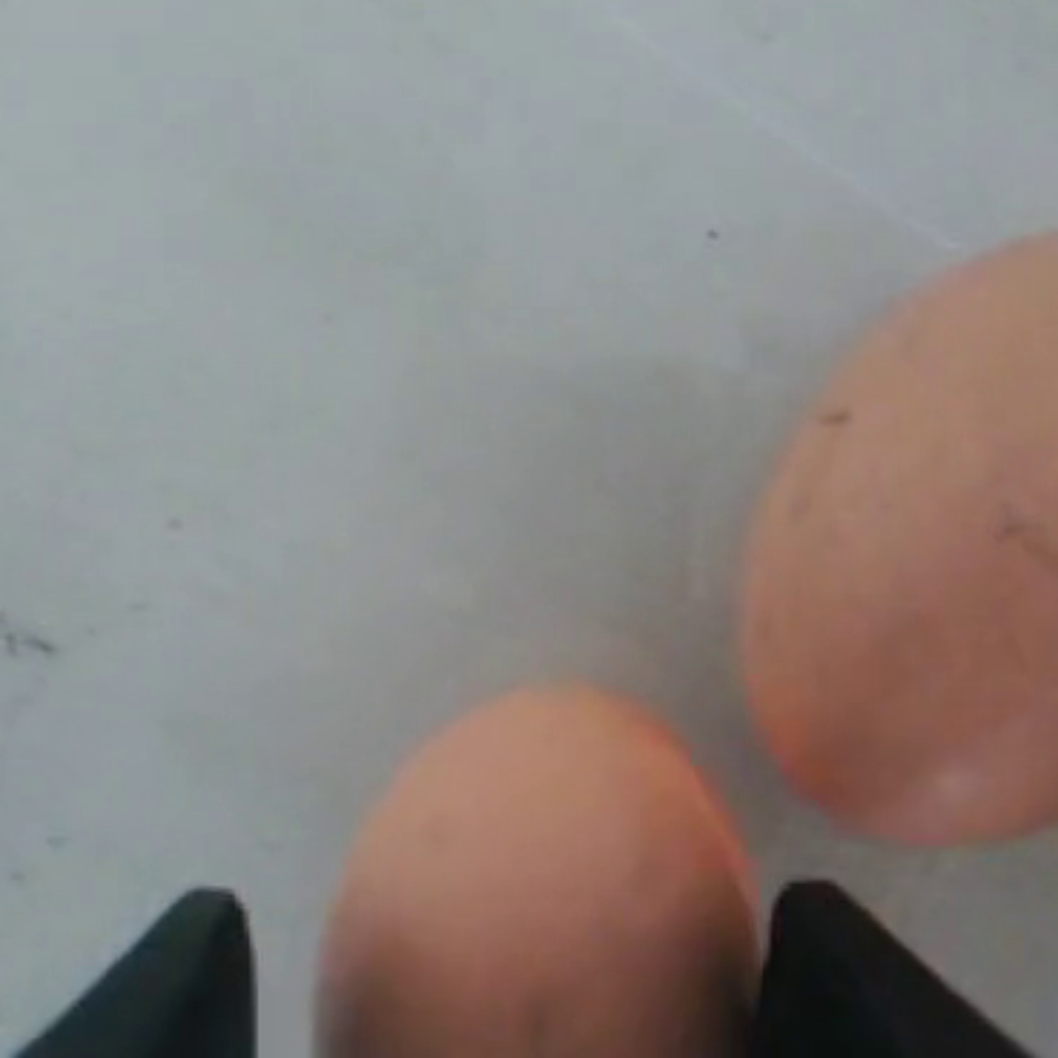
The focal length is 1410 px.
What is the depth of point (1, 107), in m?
0.150
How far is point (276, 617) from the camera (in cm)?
15.4
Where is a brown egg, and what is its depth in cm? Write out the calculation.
Pixel: (540, 961)
Edge pixels: (320, 990), (743, 1022)
Span in the image = sqrt((743 - 320)**2 + (1022 - 990)**2) = 424 px
True span ~ 3.6 cm
Depth = focal length * true span / span in the image = 1410 * 3.6 / 424 = 12.0 cm
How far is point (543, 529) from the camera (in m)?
0.151
